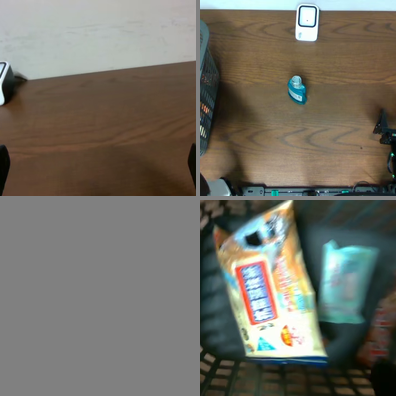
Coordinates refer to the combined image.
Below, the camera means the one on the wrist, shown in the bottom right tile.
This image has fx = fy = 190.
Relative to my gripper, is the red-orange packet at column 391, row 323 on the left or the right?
The red-orange packet at column 391, row 323? right.

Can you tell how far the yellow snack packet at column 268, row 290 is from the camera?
Approximately 9.7 in.

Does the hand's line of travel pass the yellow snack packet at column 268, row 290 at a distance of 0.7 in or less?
no

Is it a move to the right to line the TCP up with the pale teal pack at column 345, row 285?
yes

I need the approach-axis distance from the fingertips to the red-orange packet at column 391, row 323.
7.7 in or so.

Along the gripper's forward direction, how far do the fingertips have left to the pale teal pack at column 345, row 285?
Roughly 7.8 in.

